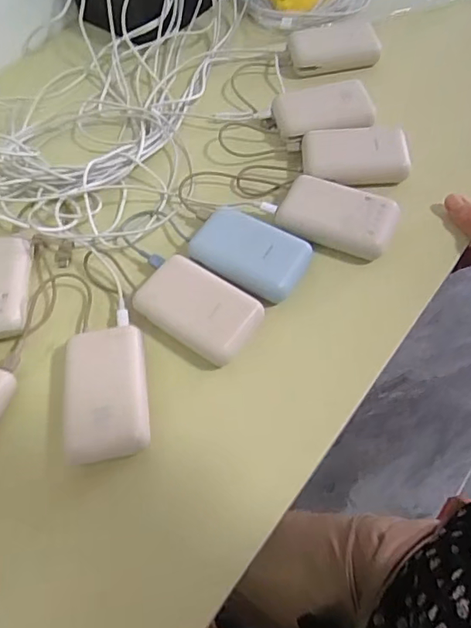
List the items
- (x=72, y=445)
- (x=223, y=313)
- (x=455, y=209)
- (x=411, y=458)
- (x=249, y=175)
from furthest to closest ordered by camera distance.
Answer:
1. (x=411, y=458)
2. (x=249, y=175)
3. (x=455, y=209)
4. (x=223, y=313)
5. (x=72, y=445)

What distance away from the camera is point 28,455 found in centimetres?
39.4

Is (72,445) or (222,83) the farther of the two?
(222,83)

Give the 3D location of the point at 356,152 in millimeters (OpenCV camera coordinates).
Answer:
(119, -159, 475)

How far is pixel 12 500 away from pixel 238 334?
209mm

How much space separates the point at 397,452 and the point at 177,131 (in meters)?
0.881

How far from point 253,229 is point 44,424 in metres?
0.240

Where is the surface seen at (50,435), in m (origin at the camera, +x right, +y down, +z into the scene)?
(-0.148, 0.097, 0.405)

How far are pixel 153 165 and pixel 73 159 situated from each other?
9.9 centimetres

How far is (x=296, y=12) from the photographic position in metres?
0.604

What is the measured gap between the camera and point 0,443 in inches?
15.42

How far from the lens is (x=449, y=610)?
10.79 inches

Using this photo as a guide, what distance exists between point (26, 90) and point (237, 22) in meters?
0.282

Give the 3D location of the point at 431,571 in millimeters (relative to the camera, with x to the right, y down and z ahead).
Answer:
(159, 208, 403)

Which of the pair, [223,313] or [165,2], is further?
[165,2]

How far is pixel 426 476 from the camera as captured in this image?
3.498ft

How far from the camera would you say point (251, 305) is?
1.345 feet

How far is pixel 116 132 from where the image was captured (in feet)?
1.851

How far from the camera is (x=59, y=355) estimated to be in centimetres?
43.0

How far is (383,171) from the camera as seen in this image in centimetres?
46.8

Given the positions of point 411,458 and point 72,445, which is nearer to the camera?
point 72,445

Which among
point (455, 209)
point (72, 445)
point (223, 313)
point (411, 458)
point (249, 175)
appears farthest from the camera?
point (411, 458)

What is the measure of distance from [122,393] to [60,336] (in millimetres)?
100
